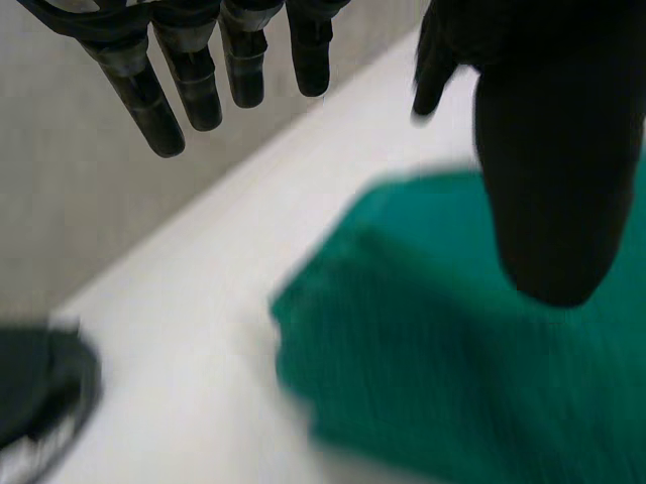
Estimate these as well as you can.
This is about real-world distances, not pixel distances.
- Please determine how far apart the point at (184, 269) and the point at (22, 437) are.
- The point at (184, 269) and the point at (22, 437) are 21.0 cm apart.
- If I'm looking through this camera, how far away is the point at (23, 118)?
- In camera coordinates, the point at (23, 118) has a depth of 53.7 cm.
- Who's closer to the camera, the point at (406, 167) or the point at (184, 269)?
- When the point at (406, 167) and the point at (184, 269) are compared by distance to the camera, the closer is the point at (406, 167).
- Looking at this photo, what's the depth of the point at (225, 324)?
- The z-distance from the camera to the point at (225, 324) is 32.4 cm.
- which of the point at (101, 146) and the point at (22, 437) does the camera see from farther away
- Depth comparison of the point at (101, 146) and the point at (22, 437): the farther is the point at (101, 146).
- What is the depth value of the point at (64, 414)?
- The z-distance from the camera to the point at (64, 414) is 31.7 cm.
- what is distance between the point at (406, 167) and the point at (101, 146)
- Straight-line distance, the point at (406, 167) to the point at (101, 146): 47.3 cm.
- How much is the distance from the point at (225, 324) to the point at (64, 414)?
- The direct distance between the point at (225, 324) and the point at (64, 414) works out to 14.9 cm.
